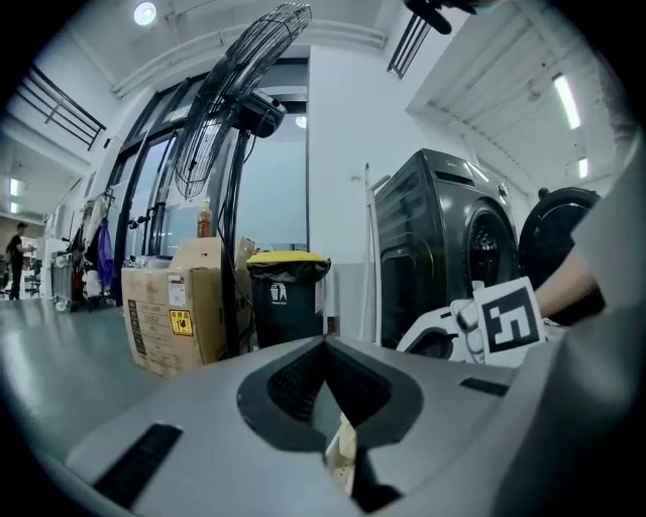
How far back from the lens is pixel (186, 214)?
1287 mm

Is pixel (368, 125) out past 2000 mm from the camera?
No

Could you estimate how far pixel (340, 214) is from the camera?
1135 mm

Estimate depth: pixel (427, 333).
176 mm

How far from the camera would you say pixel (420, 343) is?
179 mm

